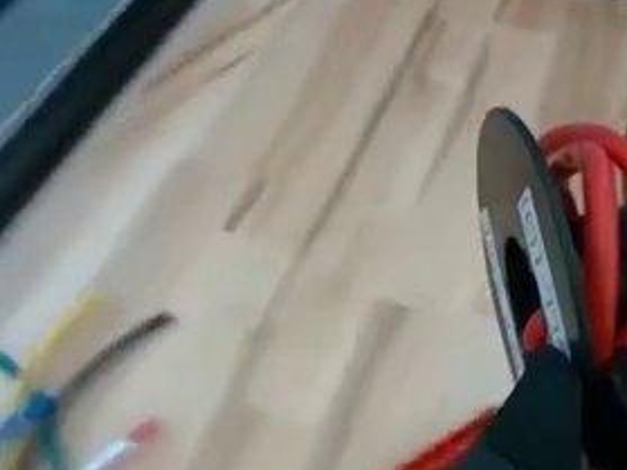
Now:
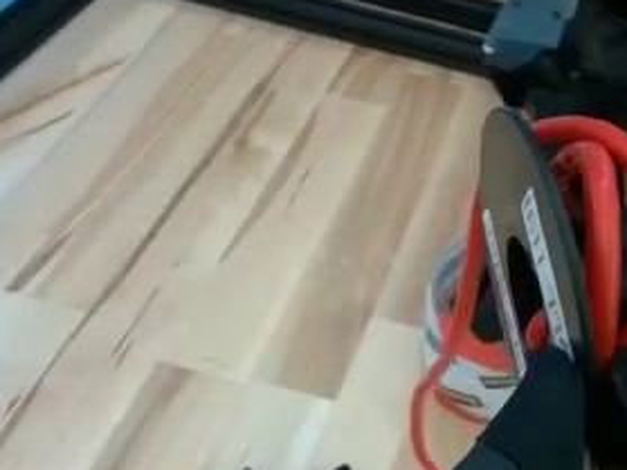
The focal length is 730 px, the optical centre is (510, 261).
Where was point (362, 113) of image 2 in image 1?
[533, 42]
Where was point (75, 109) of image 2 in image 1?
[255, 47]
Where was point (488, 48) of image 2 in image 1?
out of view
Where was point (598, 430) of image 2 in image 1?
on the gripper
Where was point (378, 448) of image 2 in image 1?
hidden
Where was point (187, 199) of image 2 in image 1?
[376, 135]
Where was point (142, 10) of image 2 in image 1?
out of view
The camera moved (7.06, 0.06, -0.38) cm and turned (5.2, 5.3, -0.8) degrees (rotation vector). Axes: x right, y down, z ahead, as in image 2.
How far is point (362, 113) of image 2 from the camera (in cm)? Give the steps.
Match in image 1: (533, 42)
Lens distortion: small
Without the rotation = (533, 42) rotated by (-5.2, -5.3, 0.8) degrees = (468, 112)
Parallax in x = 468 - 362 = 106 px
Pixels from centre = 468 - 510 = -42 px
Depth = (focal length * move right - pixels from centre * move ahead) / parallax = (730 * 7.06 - (-42) * (-0.38)) / 106 = (5153.8 - 15.96) / 106 = 5137.84 / 106 = 48.5 cm
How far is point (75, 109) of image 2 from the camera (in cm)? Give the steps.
Match in image 1: (255, 47)
Lens distortion: small
Without the rotation = (255, 47) rotated by (-5.2, -5.3, 0.8) degrees = (186, 107)
Parallax in x = 186 - 75 = 111 px
Pixels from centre = 186 - 510 = -324 px
Depth = (focal length * move right - pixels from centre * move ahead) / parallax = (730 * 7.06 - (-324) * (-0.38)) / 111 = (5153.8 - 123.12) / 111 = 5030.68 / 111 = 45.3 cm
